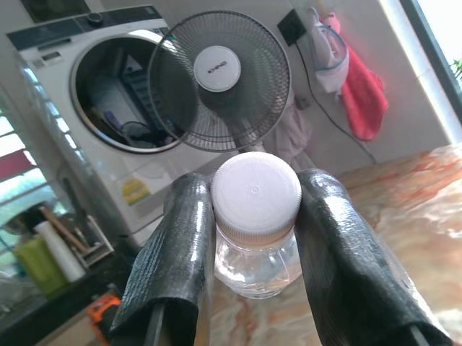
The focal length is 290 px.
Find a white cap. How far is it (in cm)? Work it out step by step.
Pixel: (255, 187)
Edges: (256, 152), (256, 245)
Apparent size = 245 - 152 = 93 px
True size ≈ 3.0 cm
Distance = focal length * true size / apparent size = 290 * 3.0 / 93 = 9.4 cm
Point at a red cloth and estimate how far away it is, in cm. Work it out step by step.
Pixel: (364, 101)
Edges: (354, 51), (373, 138)
Apparent size = sqrt((373 - 354)^2 + (138 - 51)^2) = 89 px
True size ≈ 27.1 cm
Distance = focal length * true size / apparent size = 290 * 27.1 / 89 = 88.3 cm
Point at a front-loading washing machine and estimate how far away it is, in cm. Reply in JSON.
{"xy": [84, 64], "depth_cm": 95.1}
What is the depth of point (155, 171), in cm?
102.0
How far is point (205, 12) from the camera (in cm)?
62.1
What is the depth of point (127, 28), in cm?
102.3
